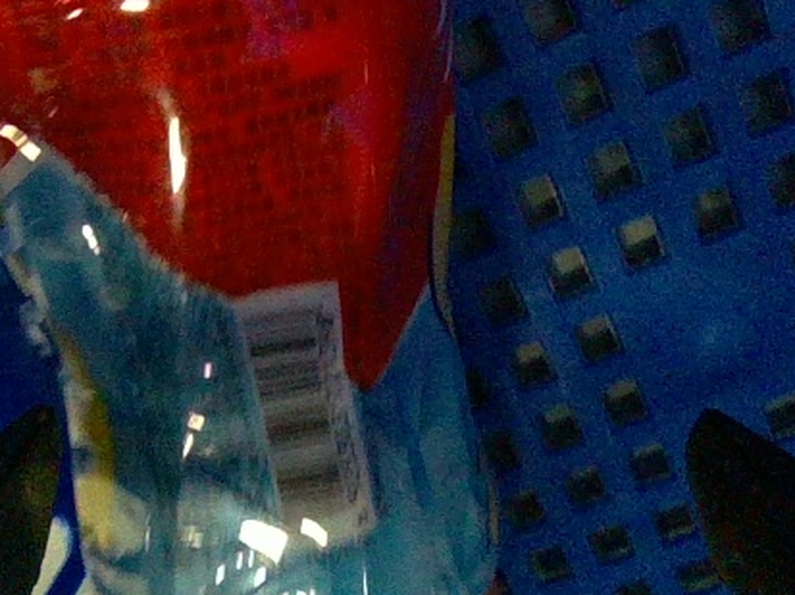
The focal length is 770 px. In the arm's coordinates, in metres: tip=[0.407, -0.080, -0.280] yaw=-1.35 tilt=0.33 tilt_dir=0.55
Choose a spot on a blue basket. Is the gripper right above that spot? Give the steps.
Blue basket: pixel (651, 83)
Spot straight below the gripper: (364, 437)
Offset right in the image ≈ 0.043 m
Offset up in the image ≈ 0.047 m
Image right, in the arm's axes = (cos(yaw), sin(yaw)) = (cos(-1.35), sin(-1.35)) = (0.219, -0.976)
Image up, in the arm's axes = (-sin(yaw), cos(yaw)) = (0.976, 0.219)
Move = offset right × image right + offset up × image up = 0.043 × (0.219, -0.976) + 0.047 × (0.976, 0.219) = (0.055, -0.032) m
Goal = tip + move = (0.407, -0.080) + (0.055, -0.032) = (0.462, -0.112) m
Distance to move = √(0.055² + (-0.032)²) = 0.064 m
Lined up (within 0.02 m)? 0.064 ≥ 0.02, so no
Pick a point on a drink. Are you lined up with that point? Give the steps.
Drink: pixel (210, 83)
Spot straight below the gripper: (364, 437)
Offset right in the image ≈ -0.016 m
Offset up in the image ≈ 0.044 m
Image right, in the arm's axes = (cos(yaw), sin(yaw)) = (cos(-1.35), sin(-1.35)) = (0.219, -0.976)
Image up, in the arm's axes = (-sin(yaw), cos(yaw)) = (0.976, 0.219)
Move = offset right × image right + offset up × image up = -0.016 × (0.219, -0.976) + 0.044 × (0.976, 0.219) = (0.039, 0.025) m
Goal = tip + move = (0.407, -0.080) + (0.039, 0.025) = (0.446, -0.055) m
Distance to move = √(0.039² + 0.025²) = 0.046 m
Lined up (within 0.02 m)? 0.046 ≥ 0.02, so no
